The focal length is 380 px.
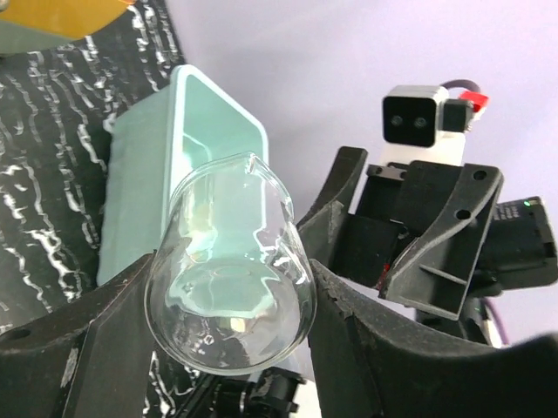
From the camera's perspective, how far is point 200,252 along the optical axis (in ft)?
0.333

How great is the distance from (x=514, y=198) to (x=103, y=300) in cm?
68.0

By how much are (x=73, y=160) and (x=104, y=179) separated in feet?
0.159

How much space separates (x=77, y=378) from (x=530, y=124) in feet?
2.226

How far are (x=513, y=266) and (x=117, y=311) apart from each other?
32.2 centimetres

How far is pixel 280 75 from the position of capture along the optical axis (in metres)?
0.677

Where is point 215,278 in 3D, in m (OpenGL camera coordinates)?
(-0.017, -0.019, -0.101)

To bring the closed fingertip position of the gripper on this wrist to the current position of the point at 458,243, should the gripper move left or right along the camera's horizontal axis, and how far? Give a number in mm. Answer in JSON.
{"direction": "right", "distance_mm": 128}

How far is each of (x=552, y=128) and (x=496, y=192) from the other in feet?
1.393

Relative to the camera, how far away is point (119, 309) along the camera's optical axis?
0.282 ft

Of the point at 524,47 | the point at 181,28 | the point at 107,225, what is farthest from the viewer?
the point at 181,28

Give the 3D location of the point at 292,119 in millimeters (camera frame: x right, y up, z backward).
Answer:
(23, 164, -700)

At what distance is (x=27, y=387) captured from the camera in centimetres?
4.8

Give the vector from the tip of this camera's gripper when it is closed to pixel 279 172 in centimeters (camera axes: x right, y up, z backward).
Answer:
(1.8, 9.0, -59.8)

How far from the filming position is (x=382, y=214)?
303 millimetres

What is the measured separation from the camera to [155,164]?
41.6cm

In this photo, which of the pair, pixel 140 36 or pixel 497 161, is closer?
pixel 140 36

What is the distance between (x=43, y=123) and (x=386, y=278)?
41.3 centimetres

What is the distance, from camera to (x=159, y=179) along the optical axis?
404 mm

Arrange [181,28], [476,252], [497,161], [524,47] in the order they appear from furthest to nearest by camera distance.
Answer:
[181,28] → [497,161] → [524,47] → [476,252]

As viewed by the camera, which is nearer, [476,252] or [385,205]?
[476,252]

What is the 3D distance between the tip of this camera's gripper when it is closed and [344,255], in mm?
163

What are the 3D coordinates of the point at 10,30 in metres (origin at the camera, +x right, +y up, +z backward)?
(-0.240, 0.160, -0.310)

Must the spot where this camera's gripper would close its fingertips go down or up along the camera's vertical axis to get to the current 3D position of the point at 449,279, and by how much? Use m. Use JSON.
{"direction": "down", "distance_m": 0.024}

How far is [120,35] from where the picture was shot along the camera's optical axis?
0.546 m

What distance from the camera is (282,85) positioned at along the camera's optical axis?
0.682 metres

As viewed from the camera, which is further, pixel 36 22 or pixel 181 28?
pixel 181 28
